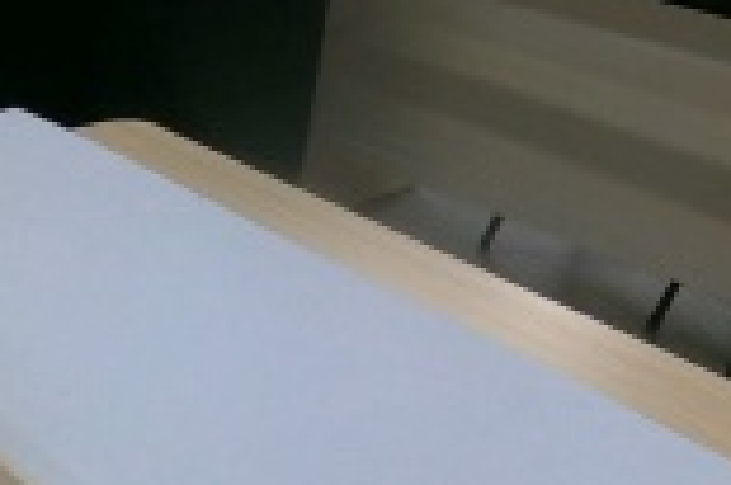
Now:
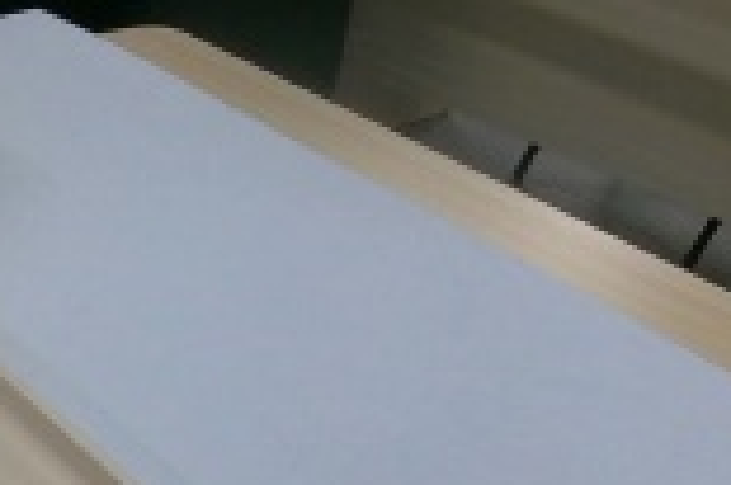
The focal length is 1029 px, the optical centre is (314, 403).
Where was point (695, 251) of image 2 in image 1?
[657, 318]
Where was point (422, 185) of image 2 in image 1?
[383, 265]
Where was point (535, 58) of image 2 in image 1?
[494, 134]
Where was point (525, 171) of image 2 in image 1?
[490, 241]
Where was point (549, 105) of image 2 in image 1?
[510, 179]
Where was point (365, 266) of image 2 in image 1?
[330, 343]
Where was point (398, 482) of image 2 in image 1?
out of view
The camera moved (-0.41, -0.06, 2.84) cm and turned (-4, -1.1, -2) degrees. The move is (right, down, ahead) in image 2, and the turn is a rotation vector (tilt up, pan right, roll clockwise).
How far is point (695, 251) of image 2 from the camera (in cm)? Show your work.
Match in image 1: (657, 318)
Lens distortion: small
Corrected for the turn = (657, 318) rotated by (4, 1.1, 2) degrees = (686, 257)
Shift in x = 686 − 695 = -9 px, too small to triangulate
Depth ≈ 163.8 cm
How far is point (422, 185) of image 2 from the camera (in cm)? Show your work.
Match in image 1: (383, 265)
Lens distortion: small
Corrected for the turn = (383, 265) rotated by (4, 1.1, 2) degrees = (410, 194)
Shift in x = 410 − 422 = -12 px
Pixels from centre = 410 − 314 = 96 px
Depth = (focal length × move right − pixels from centre × move ahead) / shift = (1029 × (-0.41) − 96 × 2.84) / (-12) = (-421.89 − 272.64) / (-12) = -694.53 / (-12) = 57.9 cm
